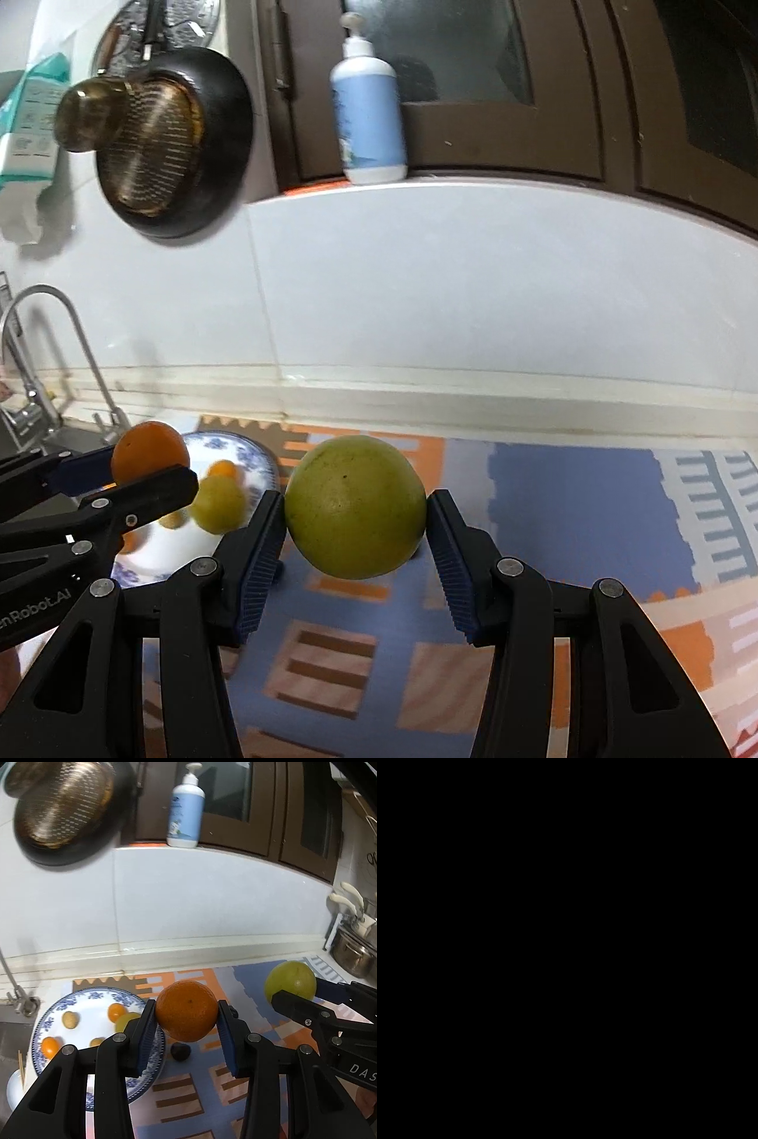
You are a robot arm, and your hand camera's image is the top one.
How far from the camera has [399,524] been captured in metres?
0.10

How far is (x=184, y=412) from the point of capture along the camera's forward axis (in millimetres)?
444

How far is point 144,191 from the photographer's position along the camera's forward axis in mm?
272

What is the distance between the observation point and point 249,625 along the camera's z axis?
6.3cm

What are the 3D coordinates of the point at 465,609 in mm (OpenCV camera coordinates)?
(20, 52, 68)

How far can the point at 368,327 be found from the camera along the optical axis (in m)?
0.36

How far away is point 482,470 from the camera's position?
1.041 feet

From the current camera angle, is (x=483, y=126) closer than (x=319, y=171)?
Yes

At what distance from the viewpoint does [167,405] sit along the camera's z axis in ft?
1.50

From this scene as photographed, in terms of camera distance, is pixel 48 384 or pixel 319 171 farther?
pixel 48 384

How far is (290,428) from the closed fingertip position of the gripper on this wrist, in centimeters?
27.4

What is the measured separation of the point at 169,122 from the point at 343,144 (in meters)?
0.17

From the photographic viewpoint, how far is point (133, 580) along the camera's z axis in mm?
207

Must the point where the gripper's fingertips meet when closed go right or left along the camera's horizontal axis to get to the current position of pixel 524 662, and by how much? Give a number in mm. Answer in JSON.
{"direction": "right", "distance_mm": 33}

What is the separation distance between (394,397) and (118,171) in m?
0.40

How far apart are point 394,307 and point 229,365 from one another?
0.22m

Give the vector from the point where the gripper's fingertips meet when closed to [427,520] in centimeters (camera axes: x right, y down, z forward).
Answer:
(2.3, 0.0, -1.9)

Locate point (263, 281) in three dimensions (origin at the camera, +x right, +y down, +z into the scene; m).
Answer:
(-0.119, -0.103, 0.353)

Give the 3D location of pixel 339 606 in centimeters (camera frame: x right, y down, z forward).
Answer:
(-2.5, 15.7, 21.1)

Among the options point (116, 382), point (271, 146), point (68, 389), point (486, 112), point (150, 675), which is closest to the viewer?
point (150, 675)

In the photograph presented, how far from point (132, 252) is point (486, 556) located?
48.4cm

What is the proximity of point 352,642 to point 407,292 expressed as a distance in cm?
29.4

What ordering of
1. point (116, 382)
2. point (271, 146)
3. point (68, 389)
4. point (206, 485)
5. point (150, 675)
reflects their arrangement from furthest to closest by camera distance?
point (68, 389) → point (116, 382) → point (271, 146) → point (206, 485) → point (150, 675)

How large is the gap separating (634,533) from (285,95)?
54.9 centimetres

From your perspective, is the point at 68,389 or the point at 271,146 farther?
the point at 68,389

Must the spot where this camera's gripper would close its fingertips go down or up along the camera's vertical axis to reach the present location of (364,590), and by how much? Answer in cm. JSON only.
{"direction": "down", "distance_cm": 10.4}

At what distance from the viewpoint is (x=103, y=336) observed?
0.44 meters
